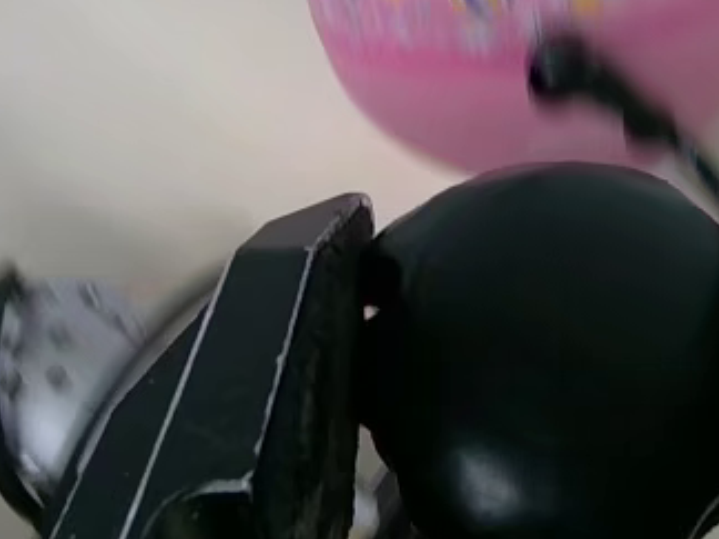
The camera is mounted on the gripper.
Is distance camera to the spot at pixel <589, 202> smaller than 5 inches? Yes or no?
yes
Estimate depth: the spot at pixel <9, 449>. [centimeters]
26.9 centimeters
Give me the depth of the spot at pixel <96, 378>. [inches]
10.5 inches
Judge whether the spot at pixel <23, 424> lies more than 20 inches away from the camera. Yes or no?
no
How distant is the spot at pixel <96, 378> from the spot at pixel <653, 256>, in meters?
0.215 meters
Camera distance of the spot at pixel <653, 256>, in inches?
3.2 inches
